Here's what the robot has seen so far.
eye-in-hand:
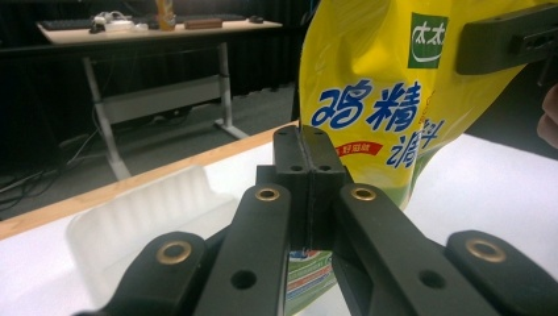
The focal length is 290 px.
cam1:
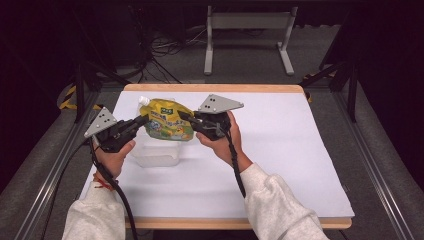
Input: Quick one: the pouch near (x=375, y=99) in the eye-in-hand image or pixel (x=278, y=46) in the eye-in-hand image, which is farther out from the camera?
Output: Pixel (x=278, y=46) in the eye-in-hand image.
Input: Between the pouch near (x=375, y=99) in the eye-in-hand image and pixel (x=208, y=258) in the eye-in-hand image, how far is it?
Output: 8.4 centimetres.
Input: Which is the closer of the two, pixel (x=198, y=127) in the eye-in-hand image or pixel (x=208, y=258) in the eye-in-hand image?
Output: Pixel (x=208, y=258) in the eye-in-hand image.
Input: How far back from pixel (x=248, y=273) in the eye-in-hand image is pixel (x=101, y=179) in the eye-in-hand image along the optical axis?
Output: 143.6 centimetres.
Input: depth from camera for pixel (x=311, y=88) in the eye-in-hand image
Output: 10.7 centimetres.
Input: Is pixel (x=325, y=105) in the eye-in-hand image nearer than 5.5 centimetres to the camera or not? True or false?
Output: False.
